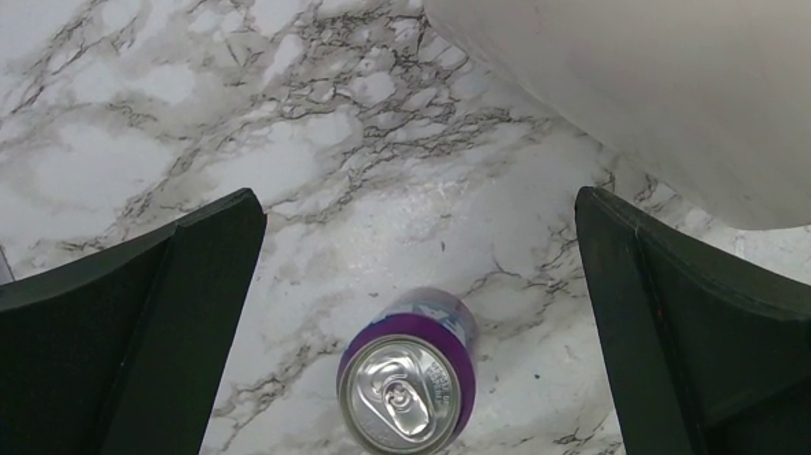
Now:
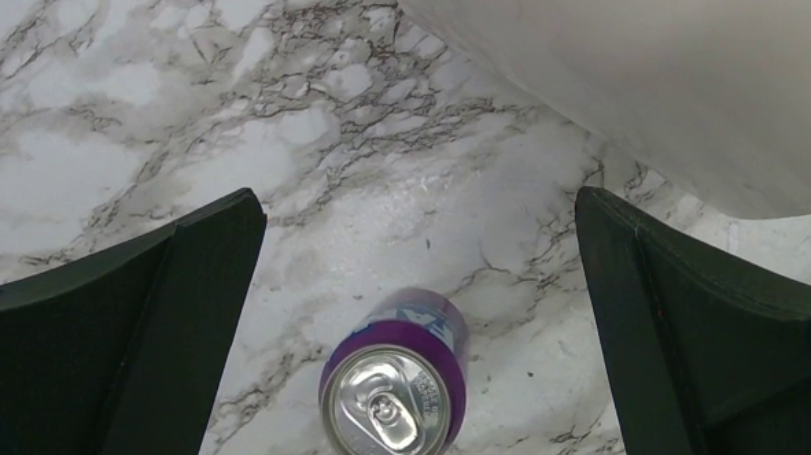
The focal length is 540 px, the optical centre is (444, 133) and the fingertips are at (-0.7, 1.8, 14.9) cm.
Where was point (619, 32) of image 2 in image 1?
[631, 50]
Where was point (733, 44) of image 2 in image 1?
[734, 65]
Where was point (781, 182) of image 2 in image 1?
[781, 194]
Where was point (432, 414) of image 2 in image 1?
[444, 403]
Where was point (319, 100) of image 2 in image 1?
[343, 105]
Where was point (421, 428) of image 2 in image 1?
[433, 416]
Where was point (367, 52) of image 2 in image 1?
[391, 61]
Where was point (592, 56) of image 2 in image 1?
[607, 71]
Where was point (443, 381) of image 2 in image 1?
[455, 372]
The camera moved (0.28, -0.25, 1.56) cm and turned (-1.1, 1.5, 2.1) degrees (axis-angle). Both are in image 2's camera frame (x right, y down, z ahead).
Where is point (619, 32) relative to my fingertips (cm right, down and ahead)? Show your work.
Match in image 1: (631, 50)
Lens distortion: small
Corrected for the turn = (631, 50) rotated by (1.1, -1.5, -2.1) degrees = (613, 34)
Shift in x = 613 - 619 = -6 px, too small to triangulate
Depth ≈ 15.4 cm
Right of the camera = (x - centre x) × depth / focal length = (619 - 444) × 15.4 / 540 = 5.0 cm
Down from the camera = (y - centre y) × depth / focal length = (32 - 133) × 15.4 / 540 = -2.9 cm
Offset = (right, down, depth) - fingertips = (5.0, -2.9, 15.4) - (-0.7, 1.8, 14.9) = (5.7, -4.7, 0.5) cm
Between the fingers? no
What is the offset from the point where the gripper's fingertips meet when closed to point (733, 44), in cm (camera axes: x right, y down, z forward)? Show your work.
Match in image 1: (734, 65)
Lens distortion: small
Corrected for the turn = (734, 65) rotated by (1.1, -1.5, -2.1) degrees = (714, 45)
Shift in x = 714 - 733 = -19 px
Pixels from centre = 714 - 444 = 270 px
Depth = (focal length × move right - pixels from centre × move ahead) / shift = (540 × 0.28 - 270 × 1.56) / (-19) = (151.2 - 421.2) / (-19) = -270 / (-19) = 14.2 cm
Right of the camera = (x - centre x) × depth / focal length = (733 - 444) × 14.2 / 540 = 7.6 cm
Down from the camera = (y - centre y) × depth / focal length = (44 - 133) × 14.2 / 540 = -2.3 cm
Offset = (right, down, depth) - fingertips = (7.6, -2.3, 14.2) - (-0.7, 1.8, 14.9) = (8.3, -4.1, -0.7) cm
Between the fingers? no
